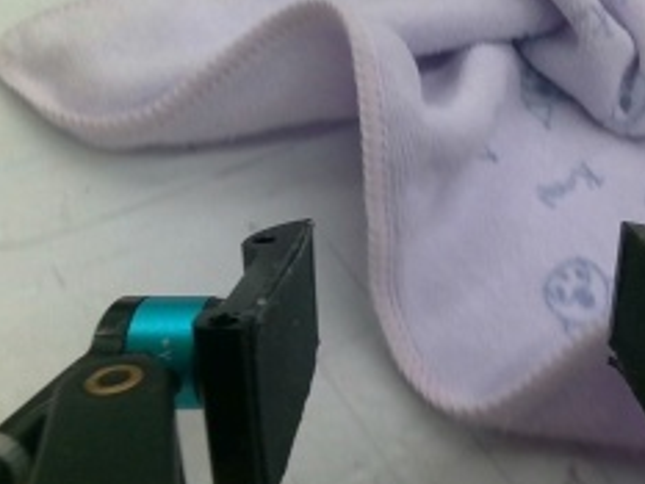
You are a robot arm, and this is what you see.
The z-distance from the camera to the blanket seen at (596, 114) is 190mm.
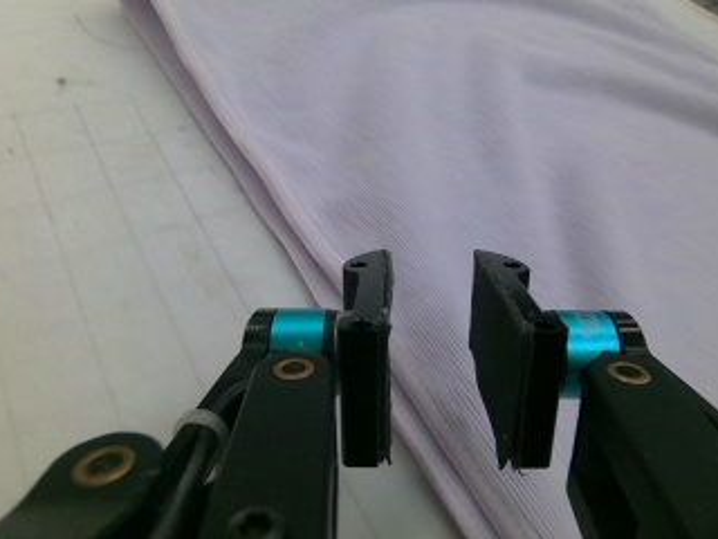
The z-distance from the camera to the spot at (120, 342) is 132mm.
